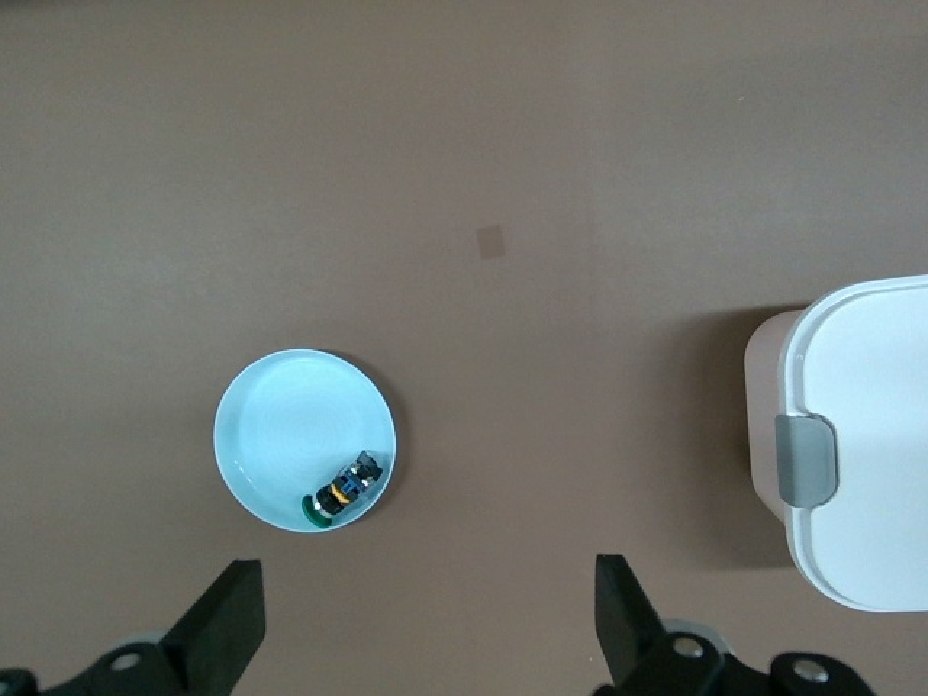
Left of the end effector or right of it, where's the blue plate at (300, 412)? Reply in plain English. The lateral correction needed for the blue plate at (300, 412) is to the left.
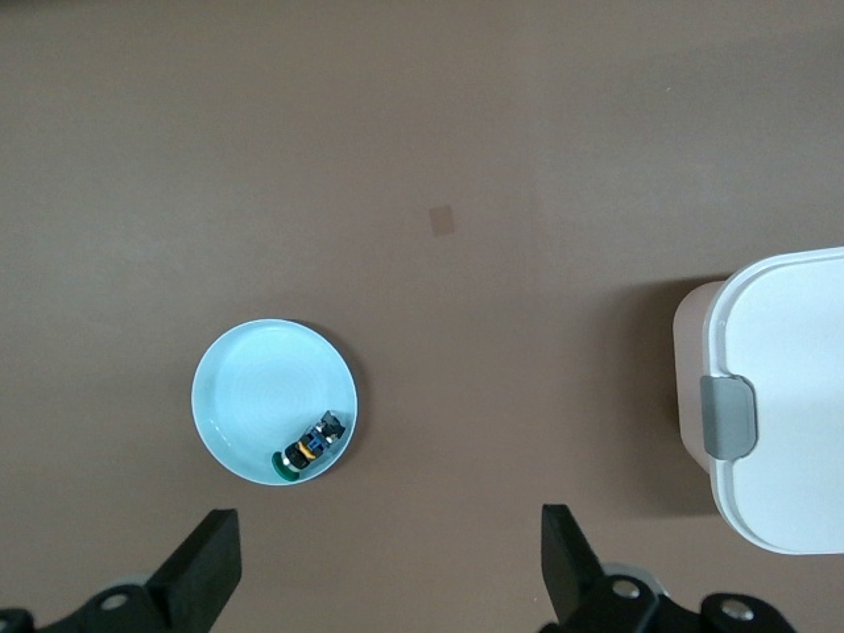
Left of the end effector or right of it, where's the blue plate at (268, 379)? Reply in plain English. The lateral correction needed for the blue plate at (268, 379) is to the left.
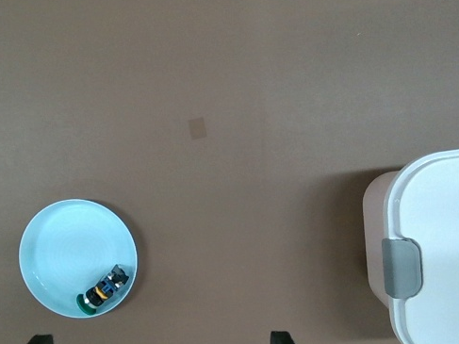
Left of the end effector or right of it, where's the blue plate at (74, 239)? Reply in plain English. The lateral correction needed for the blue plate at (74, 239) is to the left.
